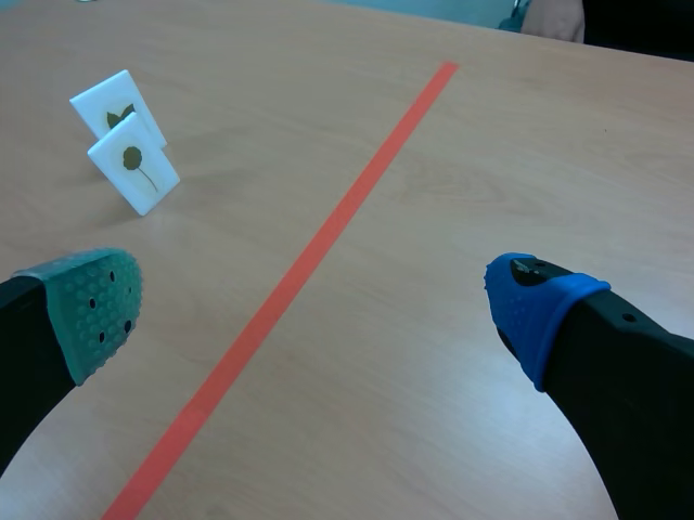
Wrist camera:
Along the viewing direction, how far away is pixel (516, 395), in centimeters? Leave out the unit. 29.7
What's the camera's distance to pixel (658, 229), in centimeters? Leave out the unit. 36.7
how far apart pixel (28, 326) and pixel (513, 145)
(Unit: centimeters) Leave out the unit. 45.1
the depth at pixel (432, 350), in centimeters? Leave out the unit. 32.2
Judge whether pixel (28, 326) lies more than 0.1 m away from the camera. nope
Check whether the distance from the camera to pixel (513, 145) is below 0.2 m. nope
